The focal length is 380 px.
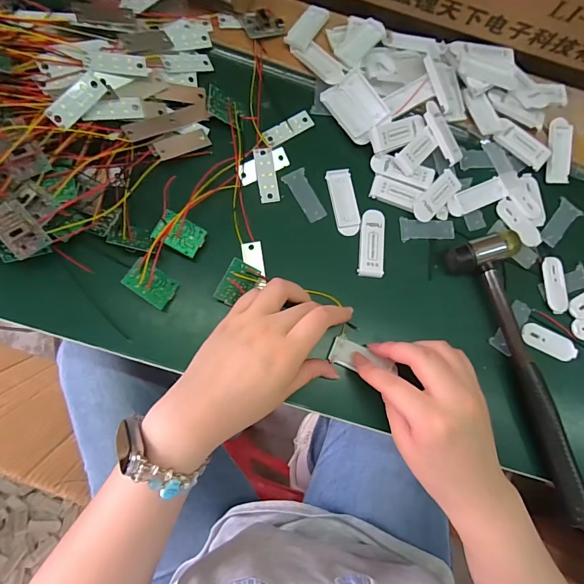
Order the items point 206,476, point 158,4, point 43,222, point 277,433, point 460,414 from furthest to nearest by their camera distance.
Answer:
1. point 277,433
2. point 206,476
3. point 158,4
4. point 43,222
5. point 460,414

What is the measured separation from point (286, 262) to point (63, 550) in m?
0.261

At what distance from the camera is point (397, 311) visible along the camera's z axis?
32.2 centimetres

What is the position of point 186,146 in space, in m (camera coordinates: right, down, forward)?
(-0.087, -0.119, 0.317)

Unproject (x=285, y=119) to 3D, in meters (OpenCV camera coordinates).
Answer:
(-0.006, -0.153, 0.345)

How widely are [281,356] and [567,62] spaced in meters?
0.370

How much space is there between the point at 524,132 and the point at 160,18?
0.338 meters

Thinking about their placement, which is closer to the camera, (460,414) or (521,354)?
(460,414)

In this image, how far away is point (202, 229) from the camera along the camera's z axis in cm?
30.6

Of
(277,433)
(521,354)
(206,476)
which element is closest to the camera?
(521,354)

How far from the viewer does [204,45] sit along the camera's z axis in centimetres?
34.5

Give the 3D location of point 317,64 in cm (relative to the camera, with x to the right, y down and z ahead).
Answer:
(2.2, -19.7, 33.9)

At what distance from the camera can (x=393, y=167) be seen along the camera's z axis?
339 mm

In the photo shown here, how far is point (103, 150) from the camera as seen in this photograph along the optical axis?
1.002ft

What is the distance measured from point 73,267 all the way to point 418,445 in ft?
0.946

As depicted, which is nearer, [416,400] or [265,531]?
[416,400]

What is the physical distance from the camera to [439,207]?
0.336 metres

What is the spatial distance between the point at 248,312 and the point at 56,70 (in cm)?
22.7

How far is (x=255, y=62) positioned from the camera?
34.6cm

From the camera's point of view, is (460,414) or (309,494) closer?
(460,414)

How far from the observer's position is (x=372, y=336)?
312 mm

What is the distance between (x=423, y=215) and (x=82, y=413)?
1.357 ft

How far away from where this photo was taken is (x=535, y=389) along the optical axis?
0.299 metres
